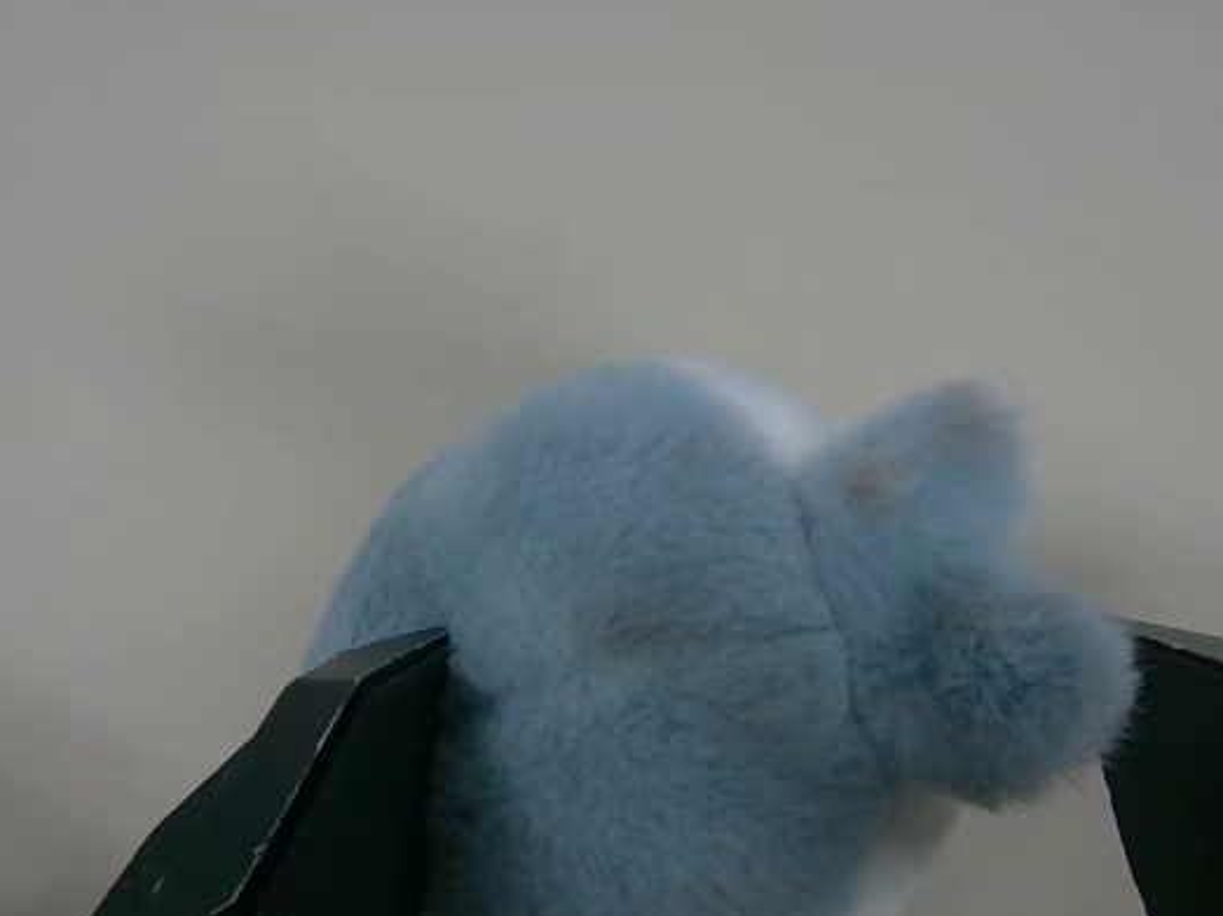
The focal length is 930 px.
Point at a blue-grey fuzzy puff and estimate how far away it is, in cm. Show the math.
Position in the image: (694, 699)
Opposite edges: (430, 849), (1020, 455)
Size in the image = sqrt((1020 - 430)**2 + (849 - 455)**2) = 709 px
Real size ~ 6.6 cm
Distance = focal length * real size / size in the image = 930 * 6.6 / 709 = 8.7 cm
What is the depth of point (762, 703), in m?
0.082
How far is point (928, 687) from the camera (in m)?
0.077
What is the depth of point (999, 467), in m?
0.083
